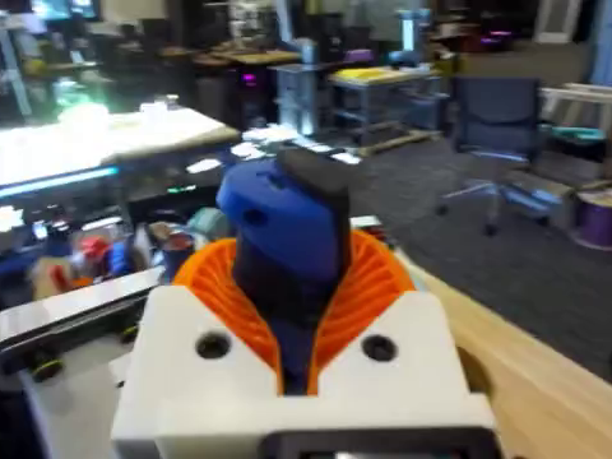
Please determine whether the spot at pixel [309, 119] is closer to the camera than the spot at pixel [511, 310].
(A) No
(B) Yes
=> (A)
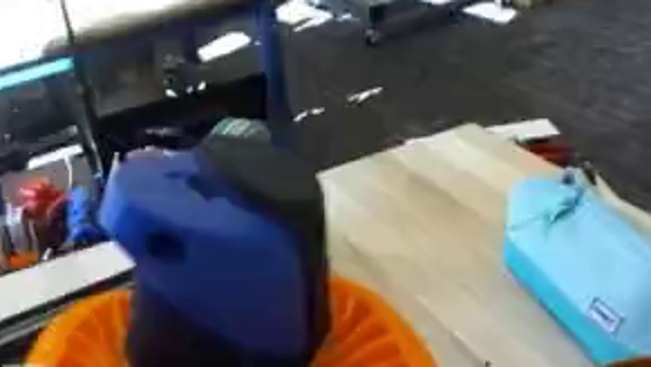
Please determine whether the spot at pixel [569, 39] is closer to the camera than the spot at pixel [611, 162].
(A) No
(B) Yes
=> (A)
